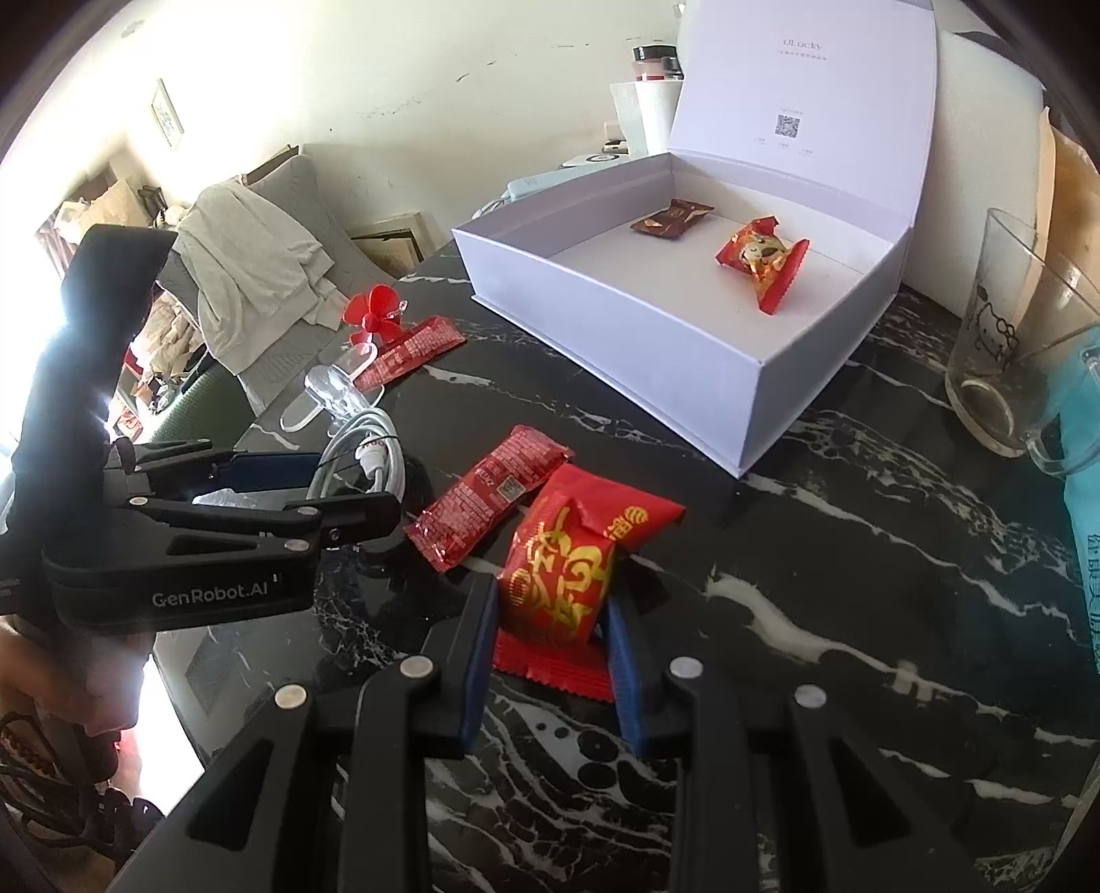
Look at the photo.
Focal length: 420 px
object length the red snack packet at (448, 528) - 7 centimeters.
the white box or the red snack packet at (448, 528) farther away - The red snack packet.
